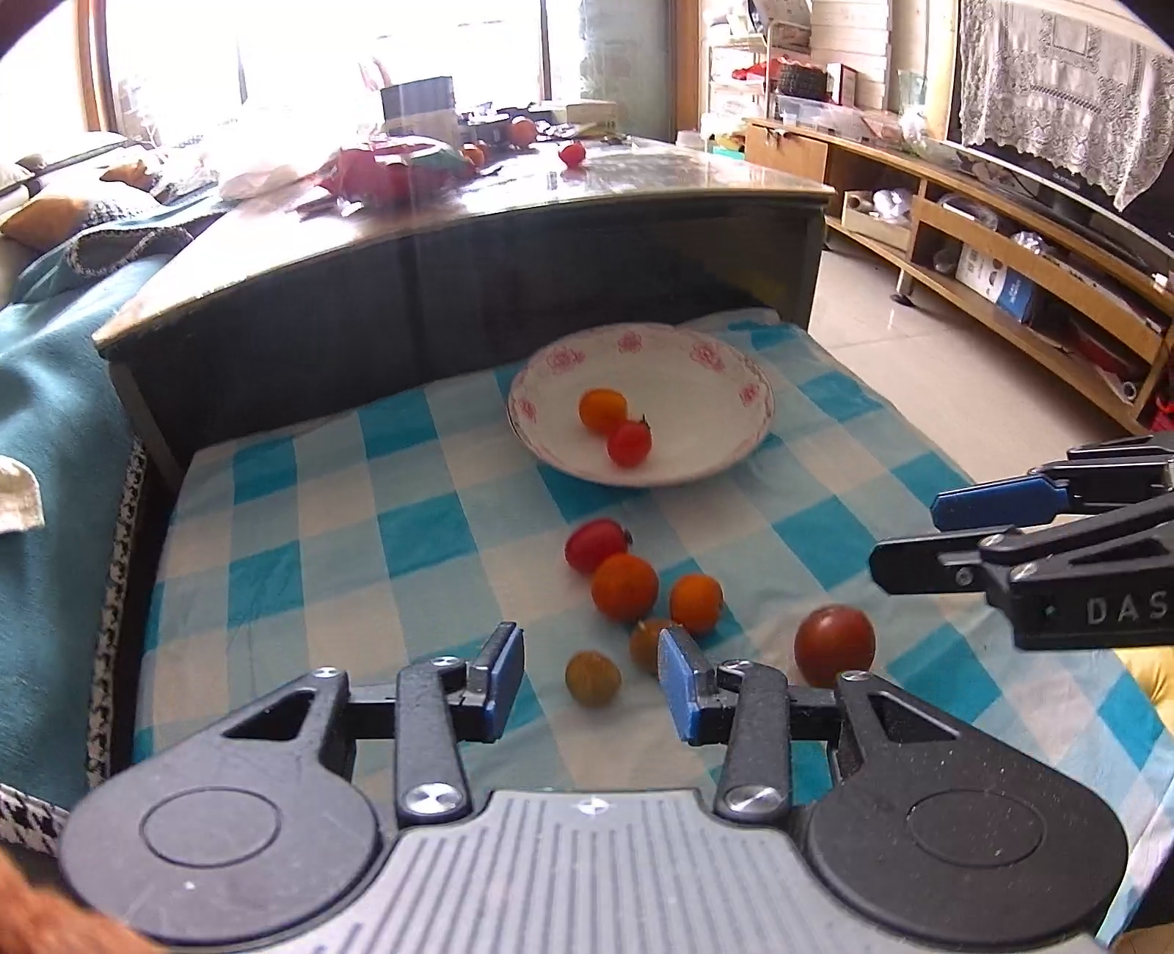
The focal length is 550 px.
With x increasing rightward, is the step dx from the big dark red tomato @ (835,644) to the image centre positive? no
Would the big dark red tomato @ (835,644) sit on the right once the photo is rotated through 180 degrees? no
